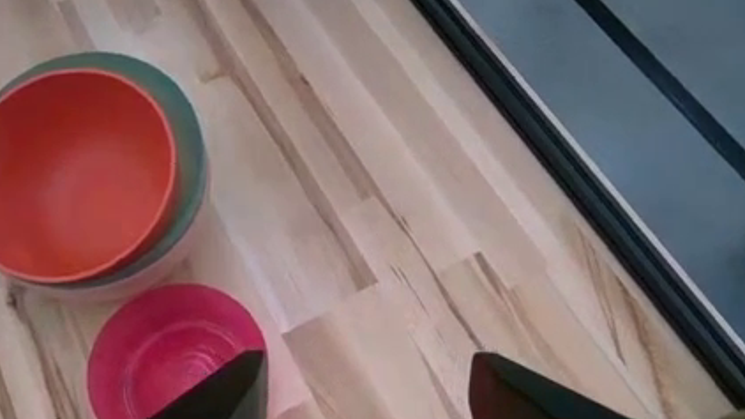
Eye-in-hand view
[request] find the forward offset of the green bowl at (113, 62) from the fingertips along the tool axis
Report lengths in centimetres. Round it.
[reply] 34 centimetres.
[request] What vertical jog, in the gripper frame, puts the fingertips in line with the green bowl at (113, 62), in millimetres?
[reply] 60 millimetres up.
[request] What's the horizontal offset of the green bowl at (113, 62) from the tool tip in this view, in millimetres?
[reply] 155 millimetres to the left.
